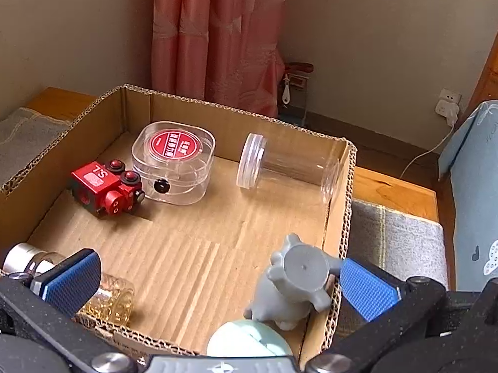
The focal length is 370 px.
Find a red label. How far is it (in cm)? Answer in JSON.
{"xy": [169, 144], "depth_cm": 34.7}
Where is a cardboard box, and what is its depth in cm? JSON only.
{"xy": [194, 262], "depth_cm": 29.5}
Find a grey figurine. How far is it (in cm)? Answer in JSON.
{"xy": [291, 285], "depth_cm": 20.7}
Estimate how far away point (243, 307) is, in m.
0.268
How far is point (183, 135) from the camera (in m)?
0.361
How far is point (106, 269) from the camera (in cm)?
27.8
